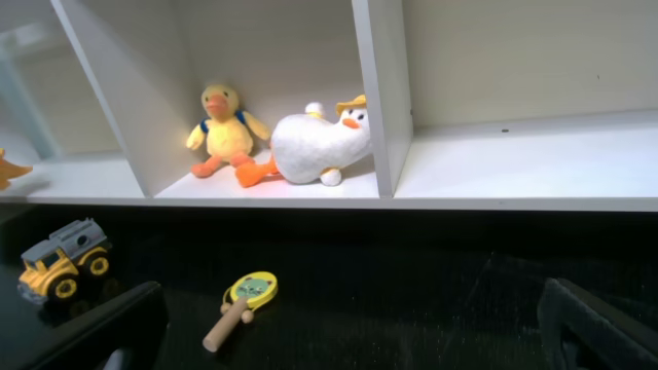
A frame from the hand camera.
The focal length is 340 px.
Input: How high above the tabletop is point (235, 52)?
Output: 0.229 meters.
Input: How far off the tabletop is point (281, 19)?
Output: 0.258 meters.
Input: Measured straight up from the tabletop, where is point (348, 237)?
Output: 0.000 meters.
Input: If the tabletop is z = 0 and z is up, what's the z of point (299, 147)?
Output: 0.132 meters.
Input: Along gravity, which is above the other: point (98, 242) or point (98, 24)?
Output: Point (98, 24).
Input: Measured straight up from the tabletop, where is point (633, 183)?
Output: 0.085 meters.
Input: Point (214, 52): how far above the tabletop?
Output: 0.235 meters.
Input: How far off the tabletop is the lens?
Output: 0.245 meters.
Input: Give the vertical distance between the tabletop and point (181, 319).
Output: 0.000 meters.
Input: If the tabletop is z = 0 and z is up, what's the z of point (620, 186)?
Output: 0.085 meters.
